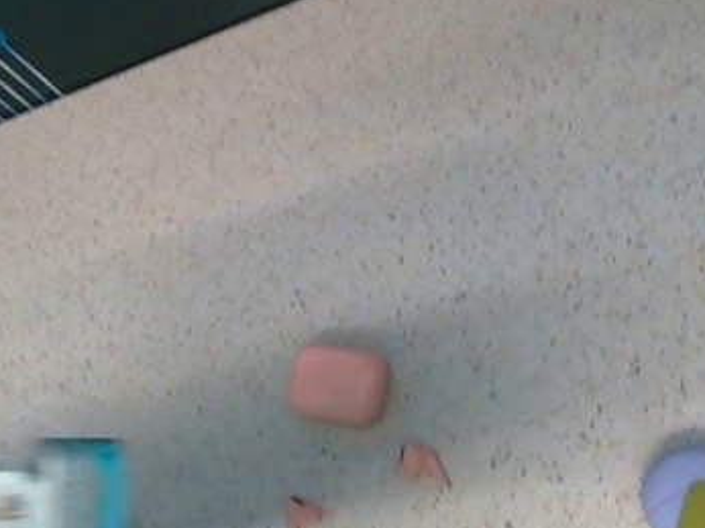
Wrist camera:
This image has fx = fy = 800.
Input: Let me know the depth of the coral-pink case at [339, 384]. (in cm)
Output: Close to 46.3 centimetres.
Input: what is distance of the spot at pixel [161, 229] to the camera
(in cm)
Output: 59.2 centimetres or so.
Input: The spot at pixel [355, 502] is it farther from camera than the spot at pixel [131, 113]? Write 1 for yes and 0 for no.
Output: 0
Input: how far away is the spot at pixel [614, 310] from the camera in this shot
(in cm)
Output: Estimated at 44.1 centimetres.
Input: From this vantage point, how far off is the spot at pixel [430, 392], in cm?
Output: Somewhere near 46.2 centimetres.
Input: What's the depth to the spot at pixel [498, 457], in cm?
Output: It's roughly 43.4 centimetres from the lens.
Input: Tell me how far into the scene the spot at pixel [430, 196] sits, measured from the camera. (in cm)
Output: The camera is 51.2 centimetres from the spot at pixel [430, 196].
